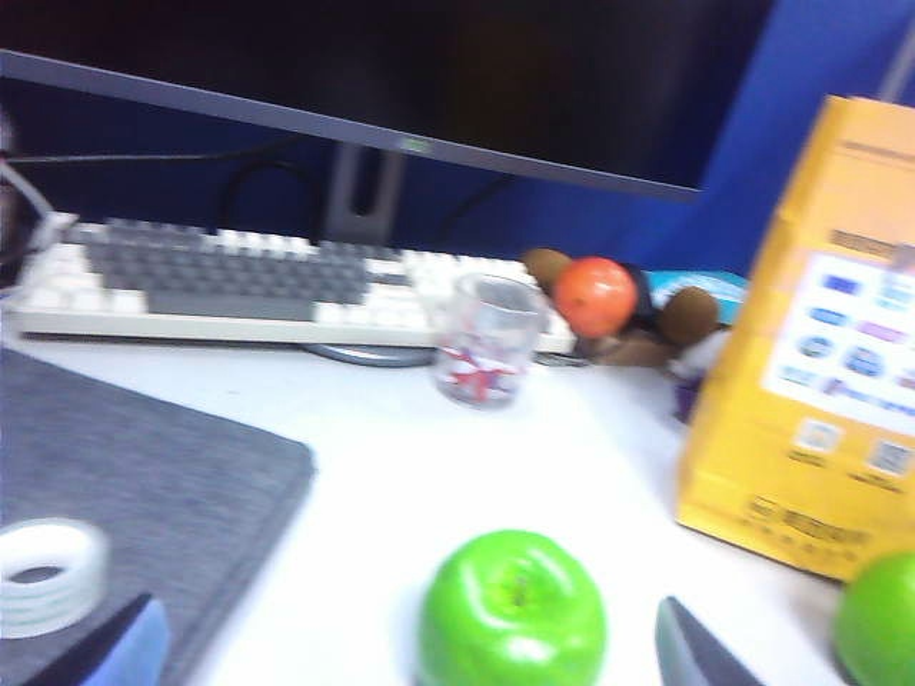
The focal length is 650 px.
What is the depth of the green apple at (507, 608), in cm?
26.1
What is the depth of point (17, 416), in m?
0.339
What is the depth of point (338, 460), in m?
0.414
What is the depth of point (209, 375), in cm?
46.6
